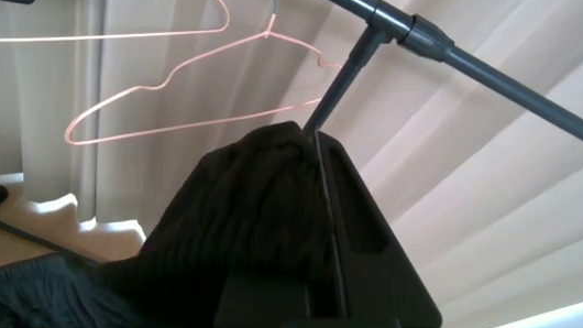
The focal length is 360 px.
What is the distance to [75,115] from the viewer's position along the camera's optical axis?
0.973 meters

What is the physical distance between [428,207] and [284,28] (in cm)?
54.6

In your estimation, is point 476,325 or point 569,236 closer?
point 569,236

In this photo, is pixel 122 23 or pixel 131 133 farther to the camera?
pixel 131 133

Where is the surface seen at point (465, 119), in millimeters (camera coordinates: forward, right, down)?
(699, 336, -86)

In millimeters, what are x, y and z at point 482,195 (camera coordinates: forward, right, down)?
(821, 430, 71)

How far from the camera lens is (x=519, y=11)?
1.775 feet

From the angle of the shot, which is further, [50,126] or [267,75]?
[50,126]

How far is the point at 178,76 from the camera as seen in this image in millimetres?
779

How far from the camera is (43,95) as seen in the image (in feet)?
2.920

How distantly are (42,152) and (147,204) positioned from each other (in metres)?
0.350

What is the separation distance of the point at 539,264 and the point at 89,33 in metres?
1.211

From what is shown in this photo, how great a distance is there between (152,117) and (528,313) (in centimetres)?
126.0

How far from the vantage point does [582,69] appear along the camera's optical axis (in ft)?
1.878

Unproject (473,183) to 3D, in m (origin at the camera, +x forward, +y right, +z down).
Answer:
(0.799, 0.400, 0.042)

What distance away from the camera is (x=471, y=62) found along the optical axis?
37.0 cm

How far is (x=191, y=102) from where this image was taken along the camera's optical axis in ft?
2.642

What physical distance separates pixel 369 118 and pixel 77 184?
990mm

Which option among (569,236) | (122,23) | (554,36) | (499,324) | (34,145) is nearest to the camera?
(554,36)

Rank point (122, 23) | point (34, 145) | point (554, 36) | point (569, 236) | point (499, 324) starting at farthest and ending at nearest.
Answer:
point (499, 324), point (34, 145), point (569, 236), point (122, 23), point (554, 36)

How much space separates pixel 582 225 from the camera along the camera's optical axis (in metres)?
0.816

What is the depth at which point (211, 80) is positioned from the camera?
30.18 inches

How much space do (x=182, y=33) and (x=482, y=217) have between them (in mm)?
799
